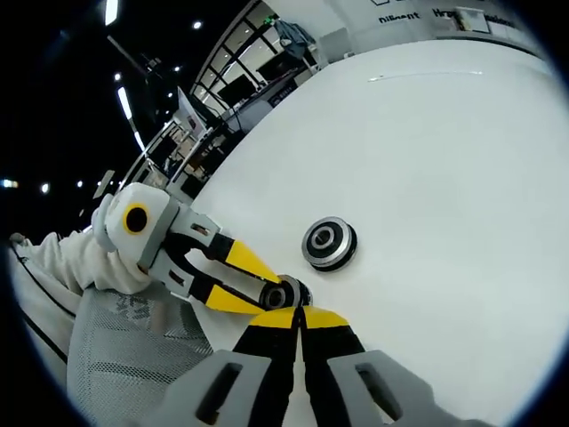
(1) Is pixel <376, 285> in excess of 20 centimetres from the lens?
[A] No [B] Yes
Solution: A
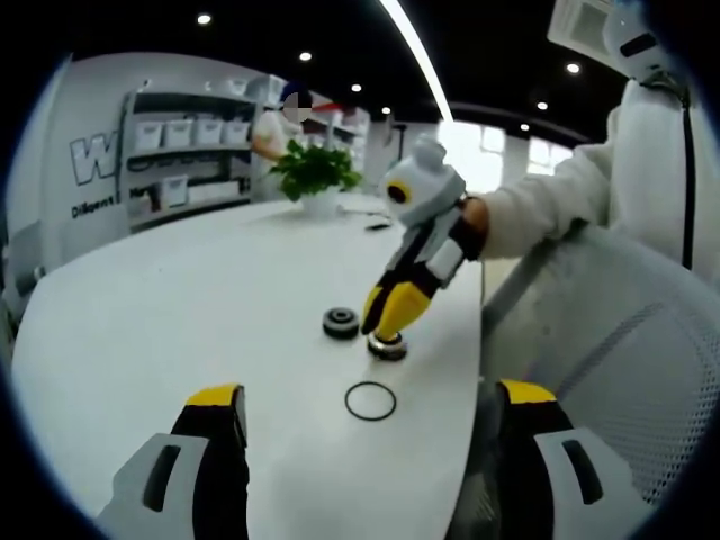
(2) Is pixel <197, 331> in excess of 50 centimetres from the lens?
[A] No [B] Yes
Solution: A
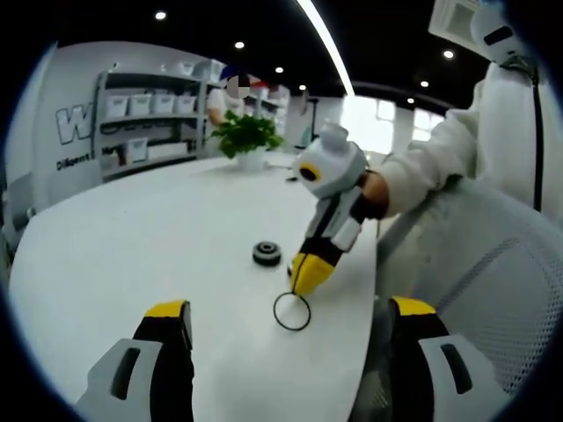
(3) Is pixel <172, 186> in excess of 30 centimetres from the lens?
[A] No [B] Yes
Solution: B
